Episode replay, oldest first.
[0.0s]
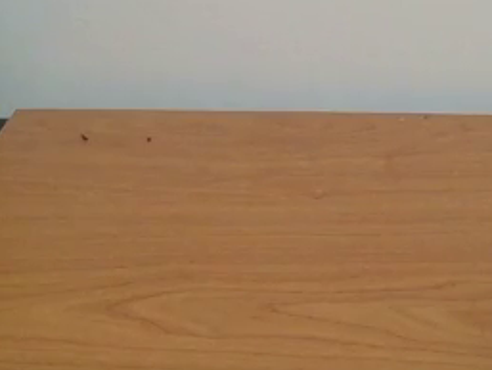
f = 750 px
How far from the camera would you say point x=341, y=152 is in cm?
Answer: The camera is 45.0 cm from point x=341, y=152.
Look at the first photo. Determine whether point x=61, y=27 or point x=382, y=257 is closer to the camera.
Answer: Looks like point x=382, y=257.
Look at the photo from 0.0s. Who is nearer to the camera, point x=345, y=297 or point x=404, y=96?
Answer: I'd say point x=345, y=297.
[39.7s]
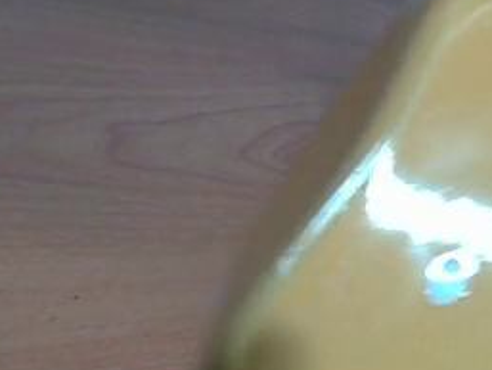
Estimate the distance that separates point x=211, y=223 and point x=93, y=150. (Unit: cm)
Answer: About 7.8 cm.
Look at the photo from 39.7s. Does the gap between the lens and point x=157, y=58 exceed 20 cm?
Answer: yes
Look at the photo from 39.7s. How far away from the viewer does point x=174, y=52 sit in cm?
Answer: Estimated at 43.5 cm.
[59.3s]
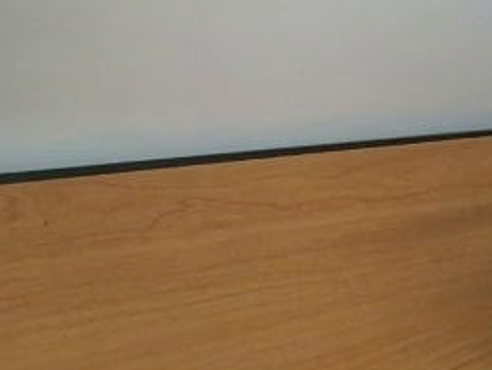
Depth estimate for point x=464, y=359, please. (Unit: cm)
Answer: It's roughly 46.0 cm from the lens.
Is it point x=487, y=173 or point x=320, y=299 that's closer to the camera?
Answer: It looks like point x=320, y=299 is nearer.
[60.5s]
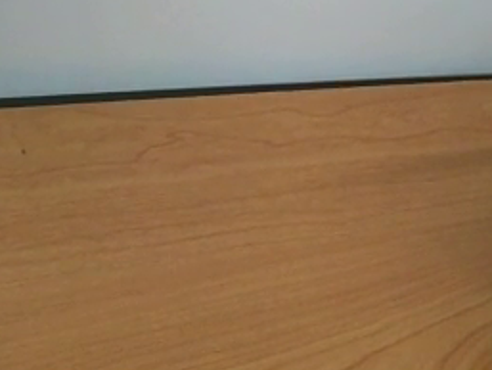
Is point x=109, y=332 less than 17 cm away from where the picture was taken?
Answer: no
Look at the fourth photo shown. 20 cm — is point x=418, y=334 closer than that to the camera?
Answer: no
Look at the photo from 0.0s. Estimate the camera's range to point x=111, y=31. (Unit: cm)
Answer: Depth: 49.2 cm.
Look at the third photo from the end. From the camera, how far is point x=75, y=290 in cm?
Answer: Close to 34.6 cm.
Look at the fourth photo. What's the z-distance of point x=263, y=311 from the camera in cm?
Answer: I'd estimate 40.5 cm.
